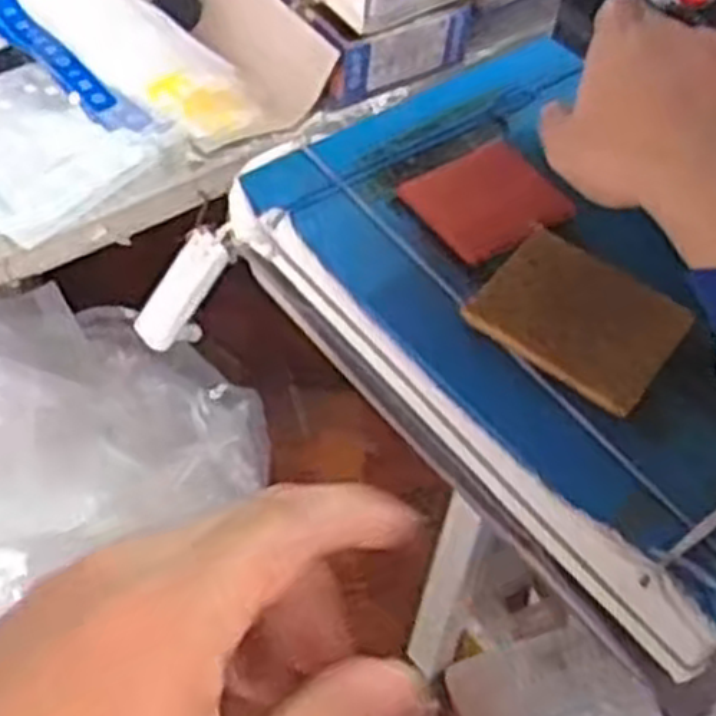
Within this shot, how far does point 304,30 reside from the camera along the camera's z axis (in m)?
1.063

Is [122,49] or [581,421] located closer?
[581,421]

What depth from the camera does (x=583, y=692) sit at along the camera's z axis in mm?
1049

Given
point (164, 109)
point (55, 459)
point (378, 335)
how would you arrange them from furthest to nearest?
1. point (55, 459)
2. point (164, 109)
3. point (378, 335)

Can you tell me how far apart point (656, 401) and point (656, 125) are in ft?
0.673

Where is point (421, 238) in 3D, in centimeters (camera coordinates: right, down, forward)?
(4.1, -7.8, 70.1)

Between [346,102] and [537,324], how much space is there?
493 mm

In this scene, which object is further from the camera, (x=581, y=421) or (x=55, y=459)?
(x=55, y=459)

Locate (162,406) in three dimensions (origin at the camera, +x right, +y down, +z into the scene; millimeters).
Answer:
(-226, 54, 1270)

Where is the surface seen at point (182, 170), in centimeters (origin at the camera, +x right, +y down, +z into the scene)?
(-16.5, -17.7, 101.0)

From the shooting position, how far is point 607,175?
1.594 feet

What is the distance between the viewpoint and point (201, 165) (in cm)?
101.5

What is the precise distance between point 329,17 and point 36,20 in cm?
32.0

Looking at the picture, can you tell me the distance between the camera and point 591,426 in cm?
62.9

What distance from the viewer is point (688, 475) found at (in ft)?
1.994

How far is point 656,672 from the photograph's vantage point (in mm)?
608

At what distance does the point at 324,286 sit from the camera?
2.306 feet

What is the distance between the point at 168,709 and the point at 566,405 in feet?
1.419

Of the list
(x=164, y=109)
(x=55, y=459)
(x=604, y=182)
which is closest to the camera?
(x=604, y=182)

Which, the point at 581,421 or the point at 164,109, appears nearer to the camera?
the point at 581,421

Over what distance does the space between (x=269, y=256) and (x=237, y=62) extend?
471 millimetres

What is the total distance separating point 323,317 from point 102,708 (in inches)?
19.88

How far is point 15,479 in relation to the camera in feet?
3.772
